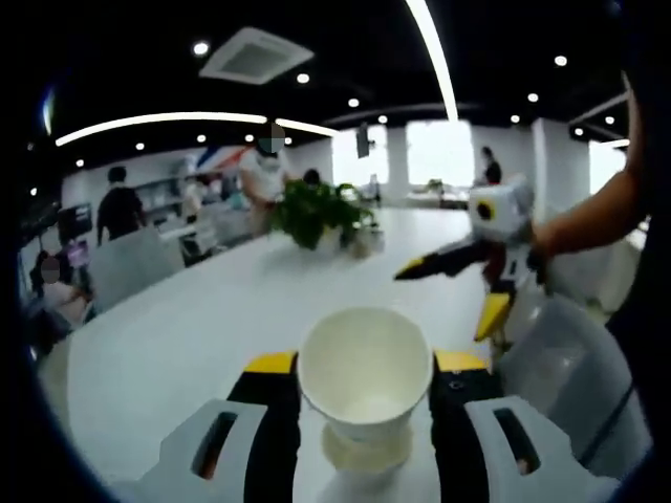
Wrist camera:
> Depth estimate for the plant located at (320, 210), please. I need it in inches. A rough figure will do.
roughly 28 inches
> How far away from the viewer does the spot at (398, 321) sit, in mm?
roughly 124 millimeters
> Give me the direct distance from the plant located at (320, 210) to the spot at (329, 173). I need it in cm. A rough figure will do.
roughly 586 centimeters
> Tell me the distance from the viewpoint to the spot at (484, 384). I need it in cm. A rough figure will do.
roughly 6 centimeters
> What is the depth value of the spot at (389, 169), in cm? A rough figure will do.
roughly 544 centimeters
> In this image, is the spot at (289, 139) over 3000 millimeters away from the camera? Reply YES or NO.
YES
